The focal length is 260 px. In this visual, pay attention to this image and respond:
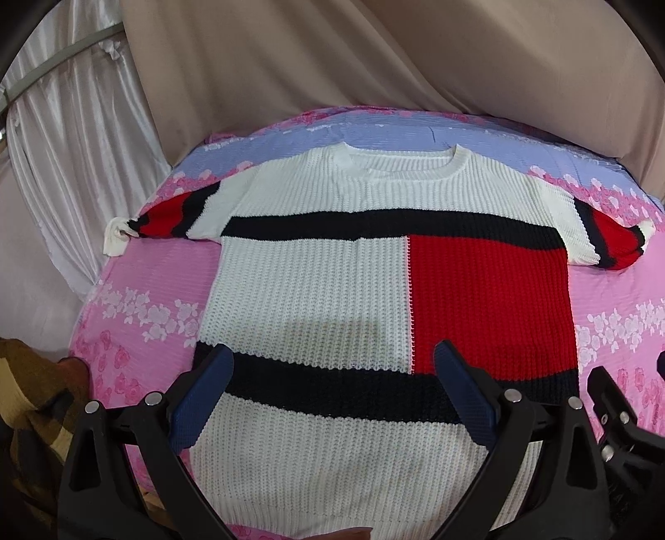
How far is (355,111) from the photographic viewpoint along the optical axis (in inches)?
21.67

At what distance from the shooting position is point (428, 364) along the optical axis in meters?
0.23

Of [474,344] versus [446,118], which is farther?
[446,118]

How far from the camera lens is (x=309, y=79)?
50.2 cm

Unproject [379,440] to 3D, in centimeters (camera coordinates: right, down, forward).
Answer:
(4.4, 15.1, 19.2)

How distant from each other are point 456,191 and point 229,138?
22.75 inches

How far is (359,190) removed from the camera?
369 millimetres

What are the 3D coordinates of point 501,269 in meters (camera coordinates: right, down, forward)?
(0.209, -0.004, 0.265)

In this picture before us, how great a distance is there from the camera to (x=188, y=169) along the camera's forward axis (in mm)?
528

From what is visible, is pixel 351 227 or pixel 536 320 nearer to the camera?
pixel 536 320

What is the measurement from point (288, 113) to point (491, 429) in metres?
0.73

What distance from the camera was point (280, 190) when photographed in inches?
15.51

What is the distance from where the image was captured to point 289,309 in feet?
0.92

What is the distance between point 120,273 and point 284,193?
0.36 m

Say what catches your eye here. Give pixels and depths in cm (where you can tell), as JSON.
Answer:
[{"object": "knitted sweater", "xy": [324, 299], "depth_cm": 28.2}, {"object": "white satin curtain", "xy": [75, 146]}]

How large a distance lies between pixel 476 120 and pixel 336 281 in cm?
55.8

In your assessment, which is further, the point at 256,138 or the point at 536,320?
the point at 256,138

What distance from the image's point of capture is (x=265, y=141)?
1.695 ft
